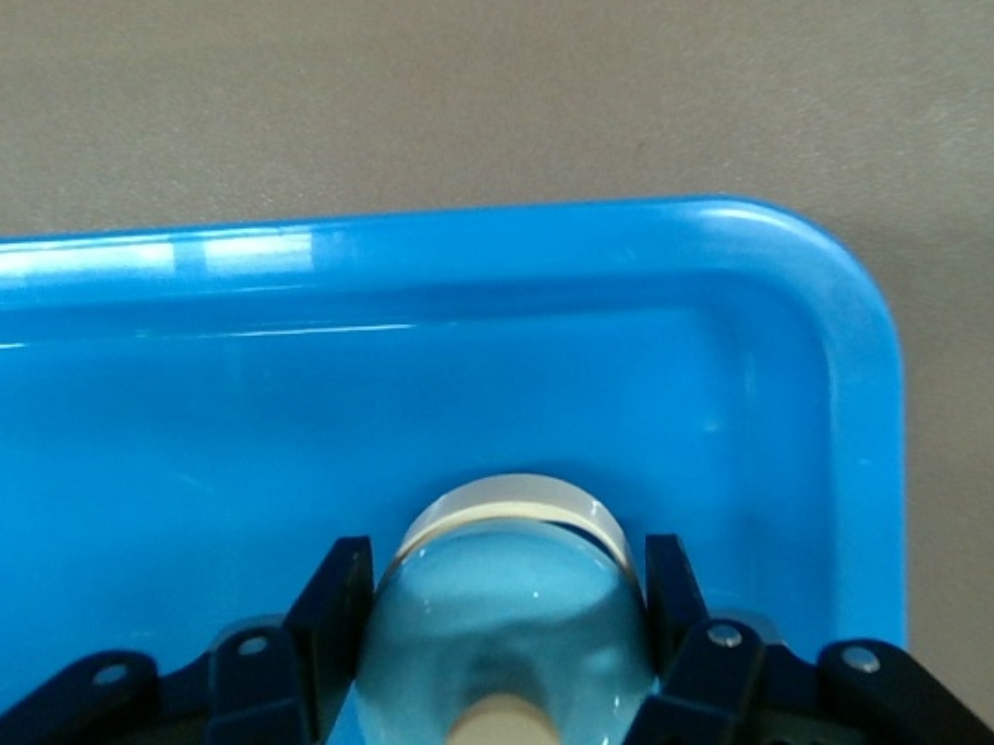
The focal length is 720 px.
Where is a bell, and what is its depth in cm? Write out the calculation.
Location: (511, 598)
Endpoints: (373, 609), (644, 609)
Span in pixels = 644 - 373 = 271 px
Actual span: about 5.3 cm
Distance = focal length * actual span / span in pixels = 720 * 5.3 / 271 = 14.1 cm
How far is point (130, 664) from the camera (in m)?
0.105
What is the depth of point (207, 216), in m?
0.171
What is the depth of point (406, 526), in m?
0.172
